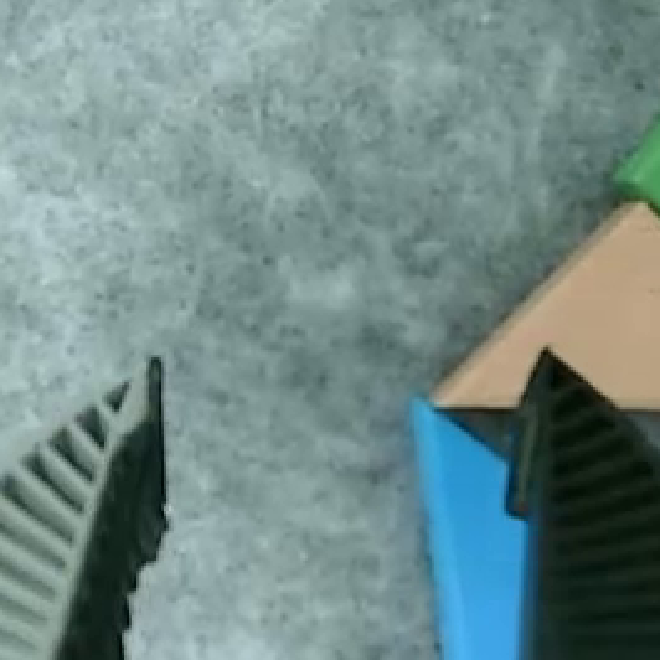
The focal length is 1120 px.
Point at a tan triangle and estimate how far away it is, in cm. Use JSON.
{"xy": [643, 341], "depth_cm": 13.0}
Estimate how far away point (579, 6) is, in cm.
13.6
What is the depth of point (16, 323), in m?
0.14
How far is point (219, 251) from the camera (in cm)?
13.8
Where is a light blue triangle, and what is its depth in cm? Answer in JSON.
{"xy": [470, 601], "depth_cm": 13.4}
